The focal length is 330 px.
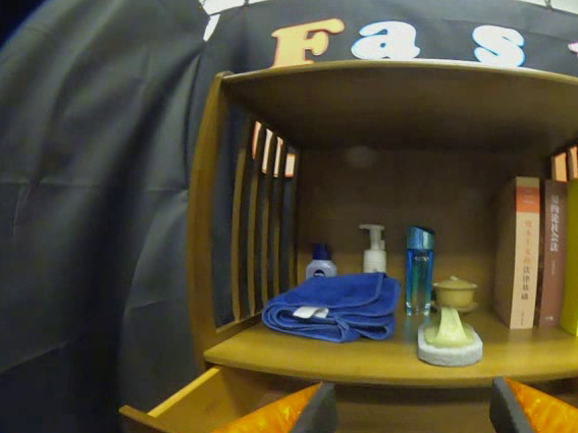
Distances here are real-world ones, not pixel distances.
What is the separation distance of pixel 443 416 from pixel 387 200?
47.7cm

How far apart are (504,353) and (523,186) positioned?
0.298m

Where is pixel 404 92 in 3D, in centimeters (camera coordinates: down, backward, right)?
(-19.8, -40.8, 14.0)

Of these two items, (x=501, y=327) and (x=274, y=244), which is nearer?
(x=501, y=327)

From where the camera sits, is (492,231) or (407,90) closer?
(407,90)

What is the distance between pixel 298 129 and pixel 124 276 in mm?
759

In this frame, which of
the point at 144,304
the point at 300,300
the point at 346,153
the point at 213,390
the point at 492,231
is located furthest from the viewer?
the point at 144,304

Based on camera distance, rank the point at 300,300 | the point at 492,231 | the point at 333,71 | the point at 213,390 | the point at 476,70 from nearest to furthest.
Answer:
the point at 476,70 < the point at 213,390 < the point at 333,71 < the point at 300,300 < the point at 492,231

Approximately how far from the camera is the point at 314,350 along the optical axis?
38.6cm

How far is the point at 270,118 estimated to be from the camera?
550 mm

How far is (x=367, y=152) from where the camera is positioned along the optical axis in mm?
688

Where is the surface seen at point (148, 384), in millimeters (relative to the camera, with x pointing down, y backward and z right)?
(568, -892, -519)

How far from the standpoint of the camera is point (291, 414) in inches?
4.48

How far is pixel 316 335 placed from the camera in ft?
1.423

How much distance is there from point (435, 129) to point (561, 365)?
0.467 metres

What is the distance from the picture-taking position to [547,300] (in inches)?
14.97

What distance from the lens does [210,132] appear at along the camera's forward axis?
0.417 m

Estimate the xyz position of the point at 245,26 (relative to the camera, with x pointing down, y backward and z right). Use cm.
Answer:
(-95.3, -125.7, -29.1)

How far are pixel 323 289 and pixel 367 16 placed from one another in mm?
1227

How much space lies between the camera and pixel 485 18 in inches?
36.69

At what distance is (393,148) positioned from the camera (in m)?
0.657

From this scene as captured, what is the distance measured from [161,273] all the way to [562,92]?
1133mm

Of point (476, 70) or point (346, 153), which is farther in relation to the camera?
point (346, 153)
